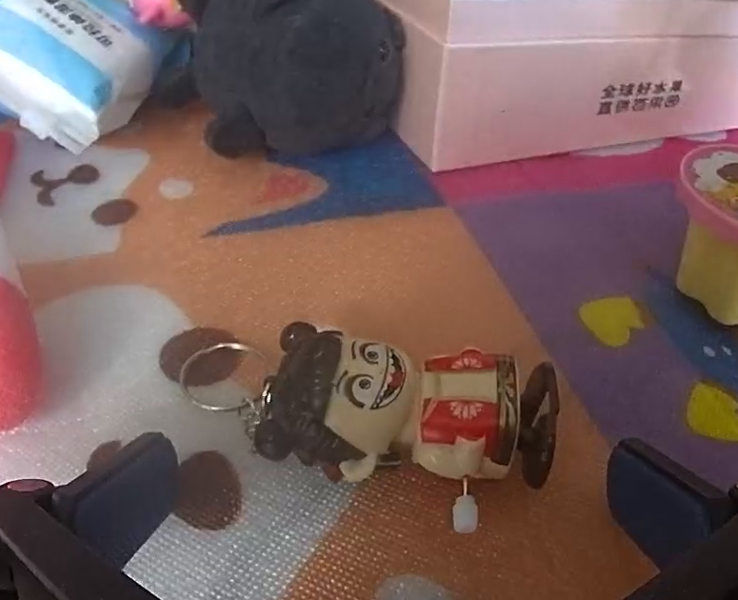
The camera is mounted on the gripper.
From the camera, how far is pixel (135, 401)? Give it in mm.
Its depth is about 175 mm.
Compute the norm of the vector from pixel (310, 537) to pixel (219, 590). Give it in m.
0.023 m or so.
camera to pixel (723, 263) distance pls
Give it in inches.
About 7.6 in.
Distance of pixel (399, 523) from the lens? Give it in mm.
That's 151 mm.
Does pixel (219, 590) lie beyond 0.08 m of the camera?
yes
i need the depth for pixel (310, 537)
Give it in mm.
It's roughly 148 mm from the lens.
